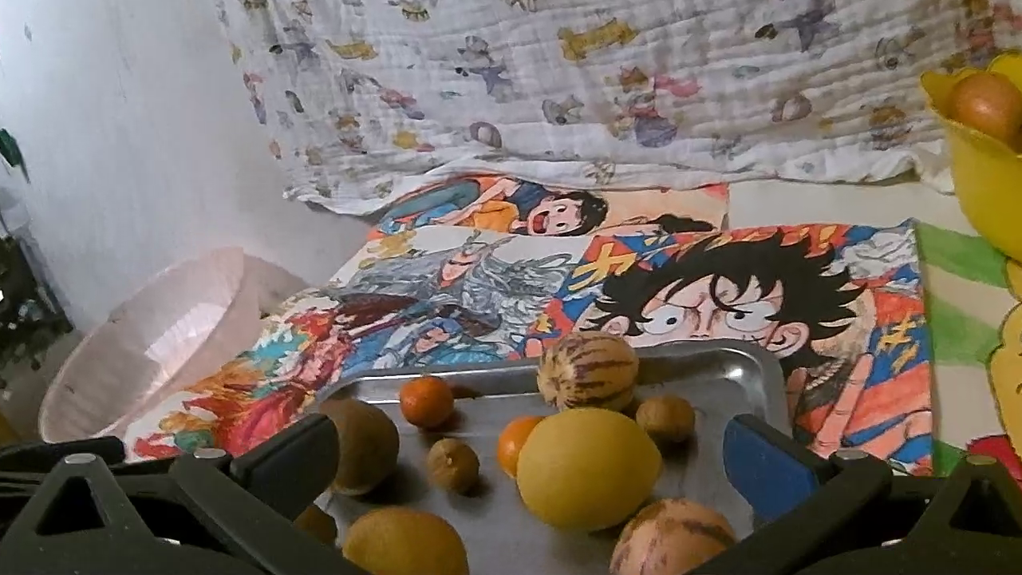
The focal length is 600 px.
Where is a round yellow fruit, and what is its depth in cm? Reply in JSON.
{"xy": [588, 465], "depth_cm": 24.1}
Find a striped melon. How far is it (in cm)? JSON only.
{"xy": [588, 368], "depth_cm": 29.9}
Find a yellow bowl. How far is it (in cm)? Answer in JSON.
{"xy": [1013, 199], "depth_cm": 26.4}
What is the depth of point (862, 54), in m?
0.402
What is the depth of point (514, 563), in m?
0.255
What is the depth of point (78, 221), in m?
1.717
